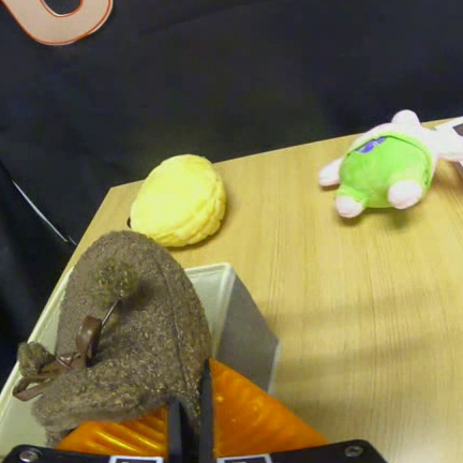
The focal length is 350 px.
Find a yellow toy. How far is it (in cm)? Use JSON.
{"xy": [179, 199], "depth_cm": 51.8}
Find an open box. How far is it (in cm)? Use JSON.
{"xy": [236, 304], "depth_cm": 25.8}
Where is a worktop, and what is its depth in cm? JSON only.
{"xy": [439, 299], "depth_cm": 31.3}
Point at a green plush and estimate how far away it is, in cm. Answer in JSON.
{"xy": [386, 168], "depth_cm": 36.8}
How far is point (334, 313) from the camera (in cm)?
37.1
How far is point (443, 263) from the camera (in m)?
0.343
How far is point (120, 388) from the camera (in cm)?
10.2
